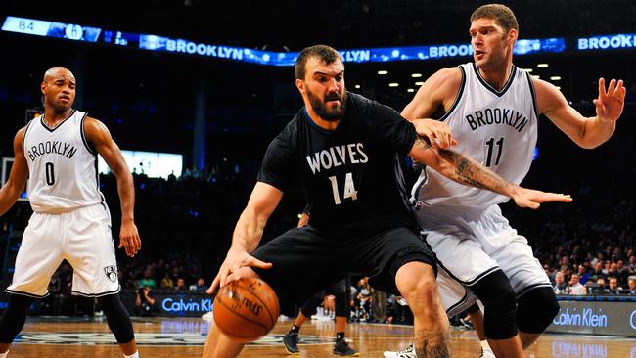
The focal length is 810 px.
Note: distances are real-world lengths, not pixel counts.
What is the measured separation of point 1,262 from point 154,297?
9.34 m

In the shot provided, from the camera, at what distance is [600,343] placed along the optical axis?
11.6 meters

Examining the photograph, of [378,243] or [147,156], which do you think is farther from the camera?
[147,156]

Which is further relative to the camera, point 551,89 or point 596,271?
point 596,271

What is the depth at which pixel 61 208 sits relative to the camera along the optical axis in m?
6.26

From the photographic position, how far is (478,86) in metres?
5.09

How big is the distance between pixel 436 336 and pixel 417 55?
26.0 meters

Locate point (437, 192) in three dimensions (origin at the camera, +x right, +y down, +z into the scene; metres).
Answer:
(0.77, 0.08, 5.20)

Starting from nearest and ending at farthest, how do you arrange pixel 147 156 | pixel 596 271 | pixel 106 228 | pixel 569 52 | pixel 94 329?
pixel 106 228, pixel 94 329, pixel 596 271, pixel 569 52, pixel 147 156

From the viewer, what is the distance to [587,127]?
5215mm

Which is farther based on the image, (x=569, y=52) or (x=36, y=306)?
(x=569, y=52)

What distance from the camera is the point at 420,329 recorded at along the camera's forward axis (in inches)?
172

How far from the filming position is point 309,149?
4.84 meters

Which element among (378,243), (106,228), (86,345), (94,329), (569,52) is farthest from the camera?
(569,52)

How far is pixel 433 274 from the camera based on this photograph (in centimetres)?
452

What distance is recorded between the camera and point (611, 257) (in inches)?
759

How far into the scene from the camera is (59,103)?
647 centimetres

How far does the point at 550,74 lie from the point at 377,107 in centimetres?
2695

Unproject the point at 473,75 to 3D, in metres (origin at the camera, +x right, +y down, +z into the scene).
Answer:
(0.98, -0.65, 5.12)

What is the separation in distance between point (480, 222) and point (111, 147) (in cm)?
298

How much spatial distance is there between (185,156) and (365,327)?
77.9 feet

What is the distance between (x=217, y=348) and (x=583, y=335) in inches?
431

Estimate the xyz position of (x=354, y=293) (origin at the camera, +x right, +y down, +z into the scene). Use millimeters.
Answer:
(926, 2903, 20453)
